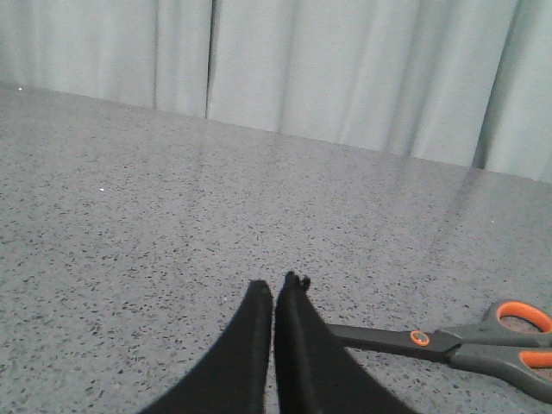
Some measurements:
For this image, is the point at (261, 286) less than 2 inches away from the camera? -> no
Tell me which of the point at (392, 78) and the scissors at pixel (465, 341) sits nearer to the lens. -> the scissors at pixel (465, 341)
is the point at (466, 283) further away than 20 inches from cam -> no
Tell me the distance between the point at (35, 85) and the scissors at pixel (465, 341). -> 23 inches
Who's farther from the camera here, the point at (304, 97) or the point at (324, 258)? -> the point at (304, 97)
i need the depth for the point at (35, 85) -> 23 inches
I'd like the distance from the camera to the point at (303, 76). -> 23 inches
